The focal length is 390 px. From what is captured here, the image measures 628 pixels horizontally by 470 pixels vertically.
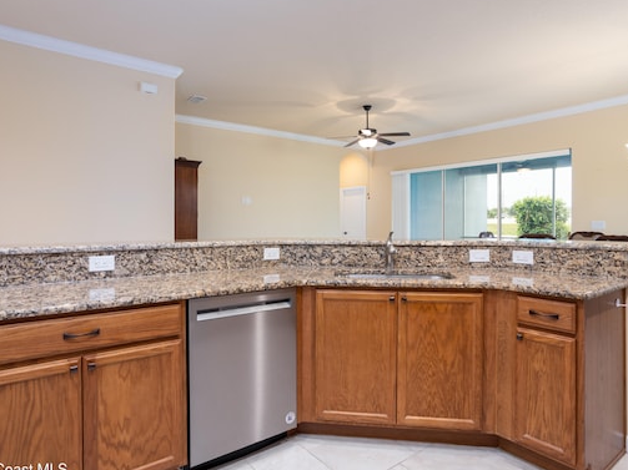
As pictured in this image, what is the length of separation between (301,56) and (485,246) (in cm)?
241

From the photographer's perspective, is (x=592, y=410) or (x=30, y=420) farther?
(x=592, y=410)

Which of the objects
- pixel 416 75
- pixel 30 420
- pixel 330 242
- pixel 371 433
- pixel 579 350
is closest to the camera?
pixel 30 420

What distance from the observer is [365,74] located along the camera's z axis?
4.10 m

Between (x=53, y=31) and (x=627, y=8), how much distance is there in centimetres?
436

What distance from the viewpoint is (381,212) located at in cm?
802

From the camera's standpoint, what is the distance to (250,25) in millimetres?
3076

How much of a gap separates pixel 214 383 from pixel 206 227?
441cm

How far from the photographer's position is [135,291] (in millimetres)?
1713

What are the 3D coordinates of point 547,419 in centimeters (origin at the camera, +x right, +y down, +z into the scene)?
(106, 84, 184)

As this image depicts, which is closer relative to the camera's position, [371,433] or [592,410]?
[592,410]

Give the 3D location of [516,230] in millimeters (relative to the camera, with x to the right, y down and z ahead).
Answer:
(3210, -83, 6394)

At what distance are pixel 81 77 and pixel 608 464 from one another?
4.49 meters

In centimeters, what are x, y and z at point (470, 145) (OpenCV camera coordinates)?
(260, -151, 666)

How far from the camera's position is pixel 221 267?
7.79 ft

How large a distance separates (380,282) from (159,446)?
1268 mm

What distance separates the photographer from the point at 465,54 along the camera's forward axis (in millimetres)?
3651

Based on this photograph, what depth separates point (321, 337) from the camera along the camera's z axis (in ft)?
6.90

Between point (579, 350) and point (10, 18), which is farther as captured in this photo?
point (10, 18)

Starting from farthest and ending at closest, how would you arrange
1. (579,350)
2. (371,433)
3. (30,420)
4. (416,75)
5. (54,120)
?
(416,75) → (54,120) → (371,433) → (579,350) → (30,420)

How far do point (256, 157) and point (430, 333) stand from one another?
500cm

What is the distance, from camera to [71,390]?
4.77 feet

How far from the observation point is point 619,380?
2.03 metres
